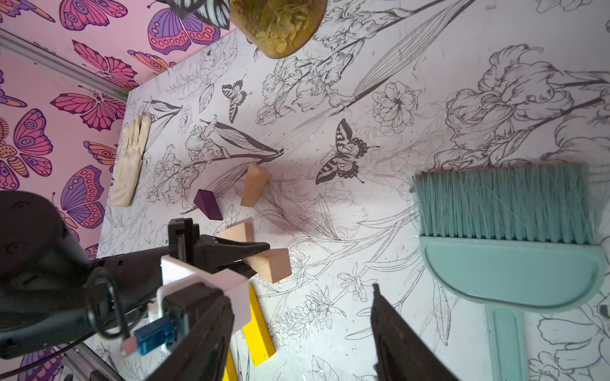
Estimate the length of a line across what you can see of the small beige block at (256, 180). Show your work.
Actual span ~ 6.5 cm
Opposite edges: (248, 206), (261, 166)
Apparent span = sqrt((261 - 248)**2 + (206 - 166)**2) = 42 px
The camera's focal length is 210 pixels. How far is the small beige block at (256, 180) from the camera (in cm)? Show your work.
Depth = focal length * actual span / apparent span = 210 * 6.5 / 42 = 32.5 cm
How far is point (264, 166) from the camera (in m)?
0.36
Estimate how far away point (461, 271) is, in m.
0.20
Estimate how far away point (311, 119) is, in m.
0.33
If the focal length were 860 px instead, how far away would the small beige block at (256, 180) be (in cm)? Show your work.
Depth = focal length * actual span / apparent span = 860 * 6.5 / 42 = 133.1 cm
